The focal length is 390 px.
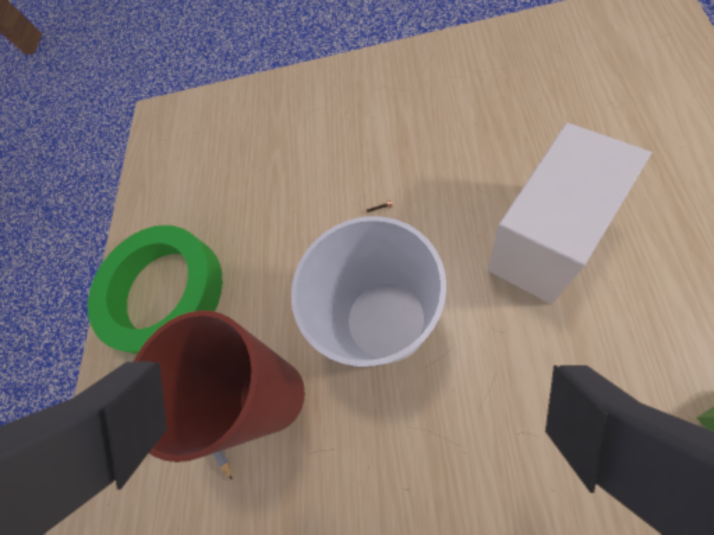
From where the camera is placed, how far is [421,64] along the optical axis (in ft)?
1.26

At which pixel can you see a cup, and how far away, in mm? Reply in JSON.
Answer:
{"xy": [368, 291], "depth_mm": 304}

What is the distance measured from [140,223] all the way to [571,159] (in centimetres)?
37.3

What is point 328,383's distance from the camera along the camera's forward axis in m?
0.29

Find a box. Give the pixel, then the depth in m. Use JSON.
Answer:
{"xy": [564, 211], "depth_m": 0.221}

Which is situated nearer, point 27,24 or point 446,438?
point 446,438

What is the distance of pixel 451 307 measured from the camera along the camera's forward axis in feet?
0.95

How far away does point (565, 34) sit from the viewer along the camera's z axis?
360mm

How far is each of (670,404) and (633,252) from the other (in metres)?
0.10

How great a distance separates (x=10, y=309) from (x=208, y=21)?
1.27 m

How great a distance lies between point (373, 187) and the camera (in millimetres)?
343

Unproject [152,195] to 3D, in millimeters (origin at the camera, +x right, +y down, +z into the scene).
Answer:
(-206, -72, 396)

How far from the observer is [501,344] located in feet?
0.90

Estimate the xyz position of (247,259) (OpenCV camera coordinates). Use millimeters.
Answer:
(-96, -7, 343)

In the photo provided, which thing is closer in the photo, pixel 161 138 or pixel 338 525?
pixel 338 525

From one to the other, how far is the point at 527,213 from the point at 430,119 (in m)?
0.17

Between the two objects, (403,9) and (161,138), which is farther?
(403,9)

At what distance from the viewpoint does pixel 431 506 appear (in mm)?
247

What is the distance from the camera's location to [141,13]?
169.6 centimetres
